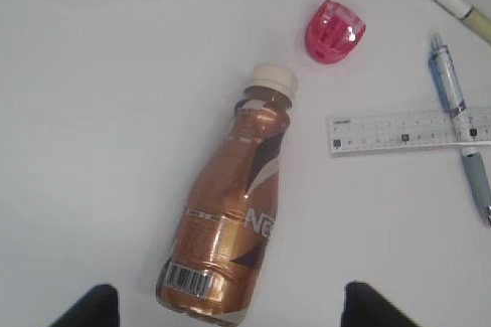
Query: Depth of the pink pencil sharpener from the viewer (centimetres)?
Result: 35.0
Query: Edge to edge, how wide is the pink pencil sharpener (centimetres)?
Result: 3.6
